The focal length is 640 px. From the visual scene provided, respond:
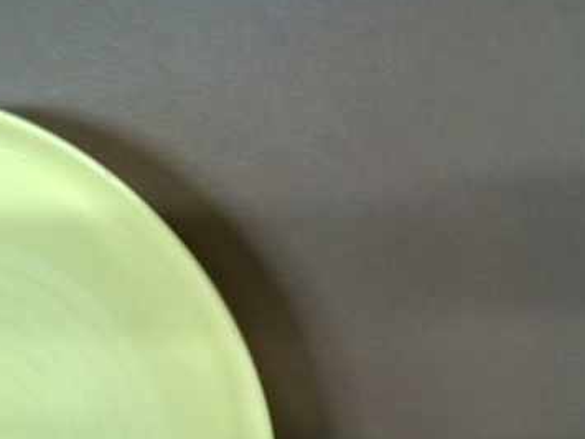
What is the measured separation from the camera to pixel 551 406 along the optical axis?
136mm

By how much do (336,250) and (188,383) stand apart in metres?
0.051

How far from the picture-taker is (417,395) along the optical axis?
0.470 feet

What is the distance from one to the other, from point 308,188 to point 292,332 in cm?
3.4

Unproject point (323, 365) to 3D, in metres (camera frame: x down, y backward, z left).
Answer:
(0.035, -0.149, -0.007)

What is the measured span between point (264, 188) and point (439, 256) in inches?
1.67

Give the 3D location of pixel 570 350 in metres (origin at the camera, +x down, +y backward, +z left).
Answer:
(0.028, -0.134, -0.060)

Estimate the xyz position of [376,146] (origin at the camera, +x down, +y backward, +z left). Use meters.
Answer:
(-0.016, -0.140, -0.018)

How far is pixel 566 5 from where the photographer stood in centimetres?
12.8

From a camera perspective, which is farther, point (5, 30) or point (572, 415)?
point (5, 30)

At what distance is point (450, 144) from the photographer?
0.136m

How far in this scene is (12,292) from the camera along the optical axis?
16.6 cm

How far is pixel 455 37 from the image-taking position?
0.134m

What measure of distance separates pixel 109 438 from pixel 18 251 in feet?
0.175

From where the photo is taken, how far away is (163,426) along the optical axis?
0.160 metres

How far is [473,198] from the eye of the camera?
0.136m

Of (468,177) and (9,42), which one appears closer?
(468,177)

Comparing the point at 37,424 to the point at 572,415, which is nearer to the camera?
the point at 572,415

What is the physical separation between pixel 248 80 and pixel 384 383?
7.6 cm

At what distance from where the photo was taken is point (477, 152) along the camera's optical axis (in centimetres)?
13.5

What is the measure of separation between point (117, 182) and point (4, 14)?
5.1cm
